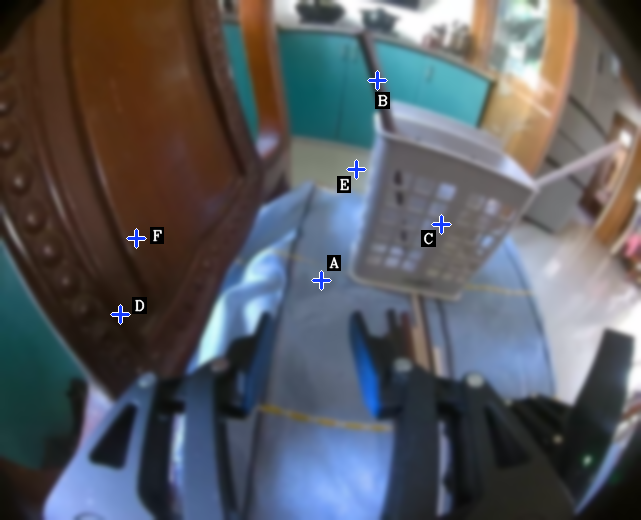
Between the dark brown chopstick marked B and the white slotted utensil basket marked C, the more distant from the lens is the white slotted utensil basket.
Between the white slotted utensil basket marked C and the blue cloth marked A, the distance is 12.7 cm.
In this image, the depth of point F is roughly 9.1 cm.
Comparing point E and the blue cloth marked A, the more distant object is point E.
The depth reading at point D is 8.1 cm.
